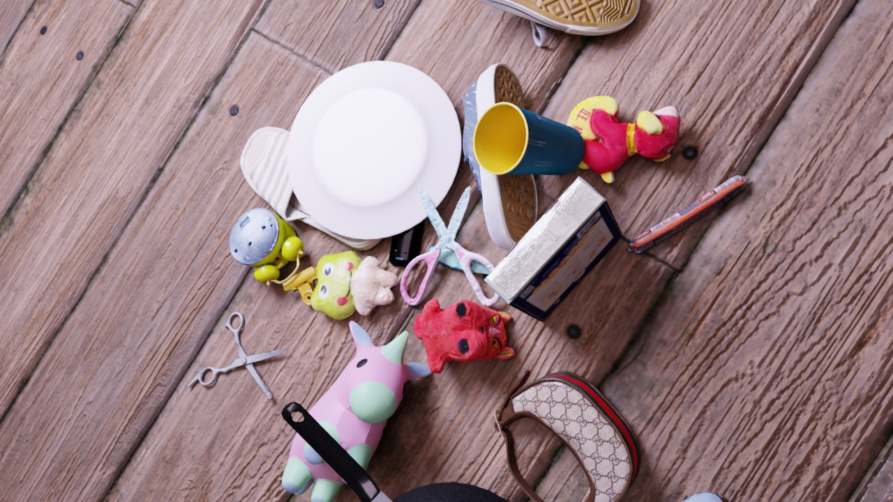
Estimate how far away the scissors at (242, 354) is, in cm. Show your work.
Edges: (235, 311), (189, 388)
True size across the view ≈ 12.6 cm
Size in pixels = √((235 - 189)² + (388 - 311)²) = 90 px
Focal length ≈ 640 px
Depth = focal length × true size / size in pixels = 640 × 12.6 / 90 = 89.6 cm
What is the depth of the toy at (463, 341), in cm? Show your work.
Edges: (414, 334), (507, 335)
True size across the view ≈ 11.2 cm
Size in pixels = √((507 - 414)² + (335 - 334)²) = 93 px
Depth = focal length × true size / size in pixels = 640 × 11.2 / 93 = 77.1 cm
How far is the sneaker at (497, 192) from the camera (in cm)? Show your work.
Edges: (485, 69), (510, 248)
True size across the view ≈ 22.5 cm
Size in pixels = √((510 - 485)² + (248 - 69)²) = 181 px
Depth = focal length × true size / size in pixels = 640 × 22.5 / 181 = 79.6 cm
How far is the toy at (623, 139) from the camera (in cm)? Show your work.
Edges: (567, 124), (680, 124)
True size across the view ≈ 13.3 cm
Size in pixels = 680 - 567 = 113 px
Depth = focal length × true size / size in pixels = 640 × 13.3 / 113 = 75.3 cm
